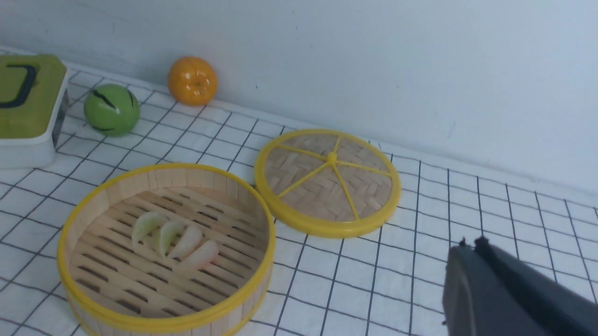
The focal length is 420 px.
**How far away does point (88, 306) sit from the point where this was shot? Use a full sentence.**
Looking through the camera, point (88, 306) is about 0.384 m away.

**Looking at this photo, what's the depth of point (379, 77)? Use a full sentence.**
Point (379, 77) has a depth from the camera of 0.691 m.

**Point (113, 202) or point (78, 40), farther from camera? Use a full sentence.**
Looking at point (113, 202) and point (78, 40), the one further back is point (78, 40).

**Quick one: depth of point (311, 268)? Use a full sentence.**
From the viewpoint of this photo, point (311, 268) is 0.531 m away.

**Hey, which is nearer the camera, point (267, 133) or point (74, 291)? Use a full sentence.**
Measured from the camera, the closer of point (267, 133) and point (74, 291) is point (74, 291).

